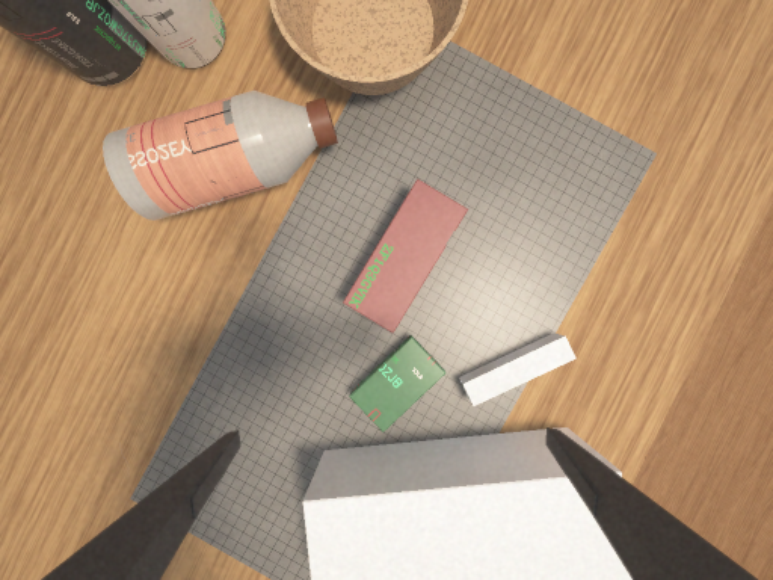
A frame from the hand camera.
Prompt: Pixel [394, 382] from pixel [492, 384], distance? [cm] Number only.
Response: 6.9

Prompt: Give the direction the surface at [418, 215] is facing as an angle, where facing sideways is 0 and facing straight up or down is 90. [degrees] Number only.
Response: 90

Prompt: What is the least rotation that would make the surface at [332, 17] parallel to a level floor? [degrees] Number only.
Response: 0

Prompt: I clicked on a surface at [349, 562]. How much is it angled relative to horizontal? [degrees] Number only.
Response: 0

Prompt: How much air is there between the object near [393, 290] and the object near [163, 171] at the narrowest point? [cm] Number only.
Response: 6.0

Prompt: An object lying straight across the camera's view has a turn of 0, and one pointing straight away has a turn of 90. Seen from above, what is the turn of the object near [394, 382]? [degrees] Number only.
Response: 44

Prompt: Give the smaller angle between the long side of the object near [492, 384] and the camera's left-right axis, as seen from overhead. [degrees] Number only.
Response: 26

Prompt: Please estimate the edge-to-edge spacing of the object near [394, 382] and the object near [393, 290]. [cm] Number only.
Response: 1.2

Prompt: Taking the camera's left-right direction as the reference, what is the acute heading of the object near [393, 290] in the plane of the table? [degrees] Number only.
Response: 59

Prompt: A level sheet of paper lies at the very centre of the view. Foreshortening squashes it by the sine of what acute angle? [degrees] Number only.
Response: 89

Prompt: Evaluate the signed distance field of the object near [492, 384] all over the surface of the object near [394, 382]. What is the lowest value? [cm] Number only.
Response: 1.3

